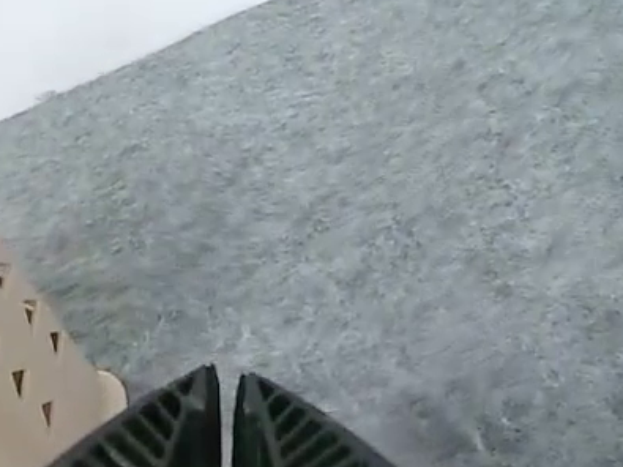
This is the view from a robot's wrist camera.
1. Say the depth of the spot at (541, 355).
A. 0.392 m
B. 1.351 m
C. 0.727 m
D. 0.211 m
D
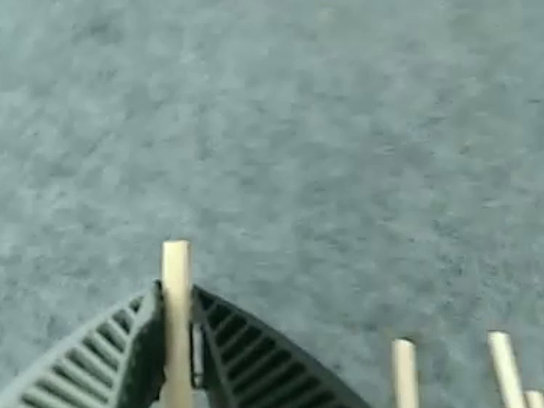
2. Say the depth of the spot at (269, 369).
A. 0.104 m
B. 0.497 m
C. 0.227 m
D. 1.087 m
A
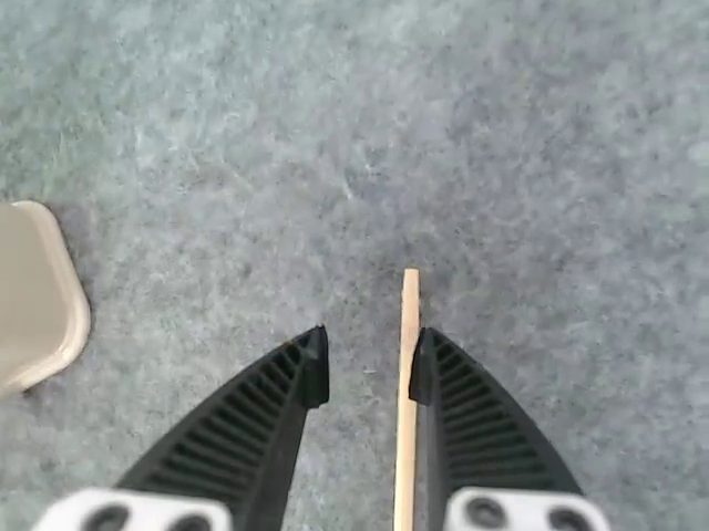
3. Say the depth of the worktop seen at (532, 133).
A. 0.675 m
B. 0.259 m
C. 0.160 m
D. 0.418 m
C
